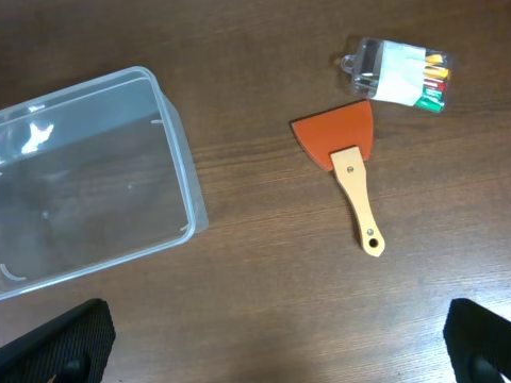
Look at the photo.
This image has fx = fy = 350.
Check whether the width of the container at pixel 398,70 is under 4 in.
yes
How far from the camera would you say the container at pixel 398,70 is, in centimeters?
roughly 39.5 cm
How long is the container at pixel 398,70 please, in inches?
roughly 5.0 in
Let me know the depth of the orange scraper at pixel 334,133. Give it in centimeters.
roughly 41.9 cm
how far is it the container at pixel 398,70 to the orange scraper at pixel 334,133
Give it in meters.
roughly 0.100 m
